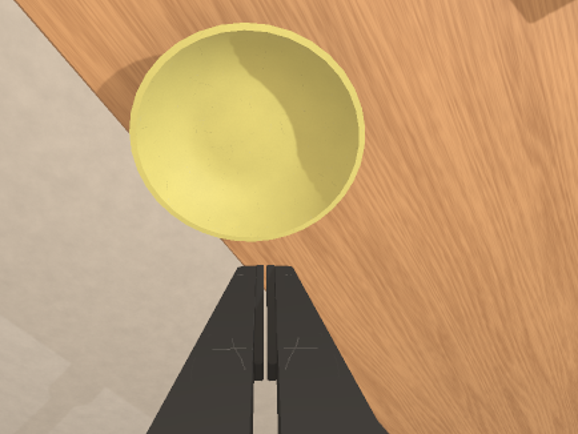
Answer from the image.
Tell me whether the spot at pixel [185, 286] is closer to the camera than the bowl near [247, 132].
no
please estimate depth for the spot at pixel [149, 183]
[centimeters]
Looks like 20.3 centimeters.
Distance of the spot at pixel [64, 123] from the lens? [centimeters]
Roughly 111.7 centimeters from the viewpoint.
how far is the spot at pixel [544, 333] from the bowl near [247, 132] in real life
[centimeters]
It comes to 30.1 centimeters.
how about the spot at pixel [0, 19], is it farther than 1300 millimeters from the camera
no
